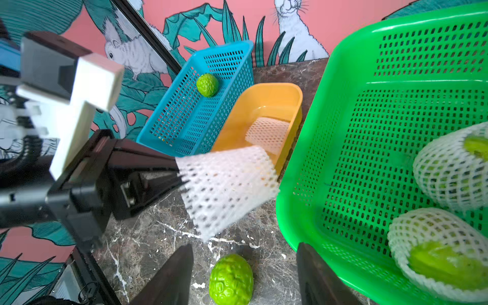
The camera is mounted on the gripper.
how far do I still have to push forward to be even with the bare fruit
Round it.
3 inches.
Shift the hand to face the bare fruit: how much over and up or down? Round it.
Left by 1 inch, down by 7 inches.
